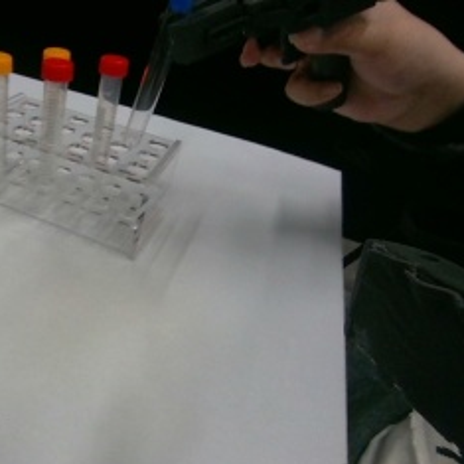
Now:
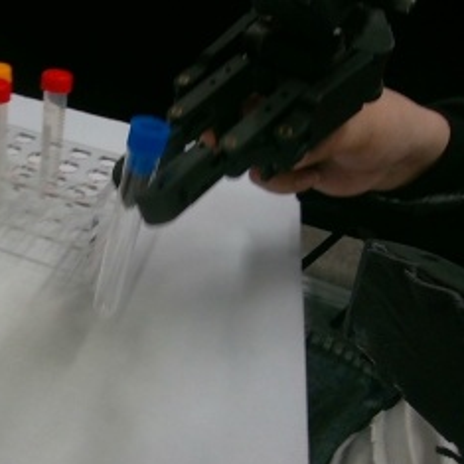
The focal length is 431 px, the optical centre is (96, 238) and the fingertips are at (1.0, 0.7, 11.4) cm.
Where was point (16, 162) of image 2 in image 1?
[71, 141]
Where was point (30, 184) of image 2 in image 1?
[83, 162]
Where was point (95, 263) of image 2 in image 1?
[142, 238]
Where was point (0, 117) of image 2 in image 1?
[57, 101]
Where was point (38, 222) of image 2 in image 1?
[88, 198]
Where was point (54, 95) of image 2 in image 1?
[110, 79]
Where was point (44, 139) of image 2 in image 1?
[97, 121]
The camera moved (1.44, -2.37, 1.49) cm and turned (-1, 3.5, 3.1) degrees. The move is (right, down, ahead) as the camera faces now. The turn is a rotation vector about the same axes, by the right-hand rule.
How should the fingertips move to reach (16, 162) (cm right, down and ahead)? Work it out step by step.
In image 1: (71, 141)
Lens distortion: small
Without the rotation = (71, 141) rotated by (1, -3.5, -3.1) degrees = (39, 135)
Shift in y = 135 - 162 = -27 px
Pixels from centre = 135 - 238 = -103 px
Depth = (focal length * move down - pixels from centre * move ahead) / shift = (431 * (-2.37) - (-103) * 1.49) / (-27) = (-1021.47 - (-153.47)) / (-27) = -868 / (-27) = 32.1 cm
Right of the camera = (x - centre x) * depth / focal length = (16 - 96) * 32.1 / 431 = -6.0 cm
Down from the camera = (y - centre y) * depth / focal length = (162 - 238) * 32.1 / 431 = -5.7 cm
From the fingertips = (right, down, depth) - fingertips = (-6.0, -5.7, 32.1) - (1.0, 0.7, 11.4) = (-7.0, -6.4, 20.7) cm
Is that point where the fingertips would close? no
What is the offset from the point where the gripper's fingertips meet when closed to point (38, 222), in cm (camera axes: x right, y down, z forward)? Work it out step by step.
In image 1: (88, 198)
Lens distortion: small
Without the rotation = (88, 198) rotated by (1, -3.5, -3.1) degrees = (59, 191)
Shift in y = 191 - 222 = -31 px
Pixels from centre = 191 - 238 = -47 px
Depth = (focal length * move down - pixels from centre * move ahead) / shift = (431 * (-2.37) - (-47) * 1.49) / (-31) = (-1021.47 - (-70.03)) / (-31) = -951.44 / (-31) = 30.7 cm
Right of the camera = (x - centre x) * depth / focal length = (38 - 96) * 30.7 / 431 = -4.1 cm
Down from the camera = (y - centre y) * depth / focal length = (222 - 238) * 30.7 / 431 = -1.1 cm
From the fingertips = (right, down, depth) - fingertips = (-4.1, -1.1, 30.7) - (1.0, 0.7, 11.4) = (-5.1, -1.8, 19.3) cm
Is that point where the fingertips would close? no
